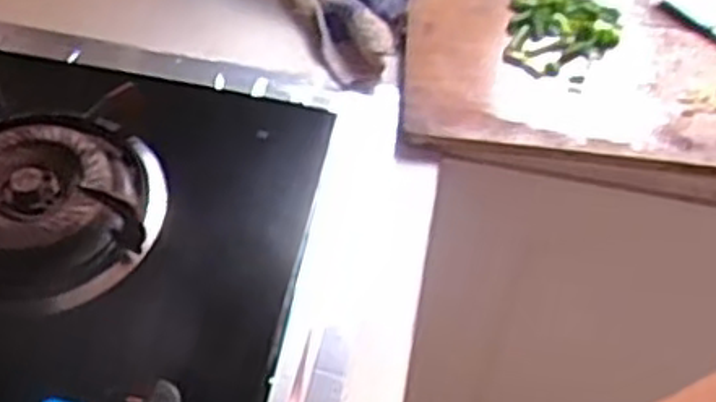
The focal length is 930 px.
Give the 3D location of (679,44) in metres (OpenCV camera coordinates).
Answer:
(0.290, -0.146, 0.899)

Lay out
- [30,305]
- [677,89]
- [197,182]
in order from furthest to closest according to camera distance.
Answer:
1. [677,89]
2. [197,182]
3. [30,305]

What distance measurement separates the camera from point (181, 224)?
739mm

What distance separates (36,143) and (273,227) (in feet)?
0.672

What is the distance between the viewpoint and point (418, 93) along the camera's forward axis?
0.836 metres

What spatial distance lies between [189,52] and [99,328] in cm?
28.6

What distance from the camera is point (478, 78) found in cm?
85.4

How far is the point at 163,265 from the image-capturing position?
2.410 feet

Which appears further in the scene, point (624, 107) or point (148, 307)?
point (624, 107)

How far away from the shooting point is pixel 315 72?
0.862 m

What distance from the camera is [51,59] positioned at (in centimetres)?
84.6

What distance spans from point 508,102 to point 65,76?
1.316 feet

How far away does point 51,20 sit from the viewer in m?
0.903

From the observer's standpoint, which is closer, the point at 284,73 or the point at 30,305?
the point at 30,305

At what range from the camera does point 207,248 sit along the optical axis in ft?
2.433

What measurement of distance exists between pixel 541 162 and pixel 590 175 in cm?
4.7

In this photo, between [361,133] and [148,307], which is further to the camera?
[361,133]

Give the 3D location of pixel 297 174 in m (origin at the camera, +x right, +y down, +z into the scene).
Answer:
(-0.052, -0.023, 0.797)

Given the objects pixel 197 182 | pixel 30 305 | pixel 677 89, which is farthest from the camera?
pixel 677 89

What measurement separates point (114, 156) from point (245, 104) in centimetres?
13.9

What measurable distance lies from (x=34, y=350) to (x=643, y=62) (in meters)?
0.582

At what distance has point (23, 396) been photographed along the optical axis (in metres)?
0.704

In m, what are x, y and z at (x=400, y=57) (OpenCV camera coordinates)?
(0.037, -0.133, 0.867)
